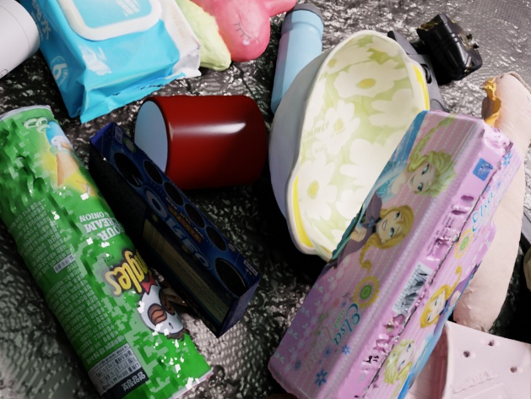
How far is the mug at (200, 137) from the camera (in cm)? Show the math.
Edge pixels: (134, 140), (267, 140)
Actual size ≈ 10.7 cm
Apparent size = 267 - 134 = 133 px
Focal length ≈ 770 px
Distance = focal length * actual size / apparent size = 770 * 10.7 / 133 = 61.9 cm
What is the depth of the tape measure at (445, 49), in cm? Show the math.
Edge pixels: (431, 18), (467, 76)
Actual size ≈ 7.0 cm
Apparent size = sqrt((467 - 431)^2 + (76 - 18)^2) = 68 px
Distance = focal length * actual size / apparent size = 770 * 7.0 / 68 = 79.3 cm
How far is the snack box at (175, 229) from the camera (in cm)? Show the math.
Edge pixels: (90, 139), (246, 309)
Actual size ≈ 16.1 cm
Apparent size = sqrt((246 - 90)^2 + (309 - 139)^2) = 231 px
Distance = focal length * actual size / apparent size = 770 * 16.1 / 231 = 53.7 cm
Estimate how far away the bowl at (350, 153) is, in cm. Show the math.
Edge pixels: (411, 58), (291, 239)
Actual size ≈ 17.7 cm
Apparent size = sqrt((411 - 291)^2 + (239 - 58)^2) = 217 px
Distance = focal length * actual size / apparent size = 770 * 17.7 / 217 = 62.8 cm
